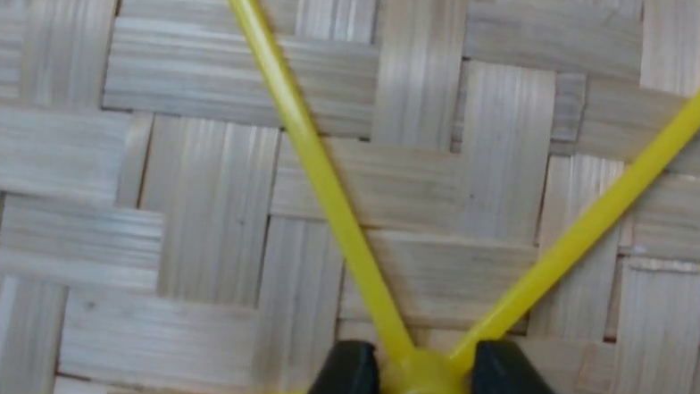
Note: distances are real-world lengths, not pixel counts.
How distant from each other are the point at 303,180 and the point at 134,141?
22 millimetres

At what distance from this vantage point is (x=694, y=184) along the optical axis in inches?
4.10

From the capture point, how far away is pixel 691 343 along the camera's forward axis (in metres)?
0.10

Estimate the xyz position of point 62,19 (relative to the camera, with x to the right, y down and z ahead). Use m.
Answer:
(-0.037, -0.023, 0.105)

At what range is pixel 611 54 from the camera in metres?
0.10

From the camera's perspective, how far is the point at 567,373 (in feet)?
0.33

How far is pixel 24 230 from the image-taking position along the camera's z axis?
0.11 m

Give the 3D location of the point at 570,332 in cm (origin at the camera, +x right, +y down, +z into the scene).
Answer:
(2.8, 1.7, 10.2)

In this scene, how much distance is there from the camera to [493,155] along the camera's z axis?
10.4cm

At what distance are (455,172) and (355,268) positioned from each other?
0.02 m

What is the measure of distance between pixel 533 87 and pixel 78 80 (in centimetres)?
5.8

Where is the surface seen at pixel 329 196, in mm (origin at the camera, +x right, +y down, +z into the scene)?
(-3, 0, 103)

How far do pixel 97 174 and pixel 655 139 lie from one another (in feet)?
0.24

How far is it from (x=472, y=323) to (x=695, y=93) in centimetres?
4.2

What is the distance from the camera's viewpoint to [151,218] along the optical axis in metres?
0.11

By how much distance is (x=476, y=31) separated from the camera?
0.10 metres

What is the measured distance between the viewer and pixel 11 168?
0.10 meters

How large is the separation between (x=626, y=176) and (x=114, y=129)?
0.07 m
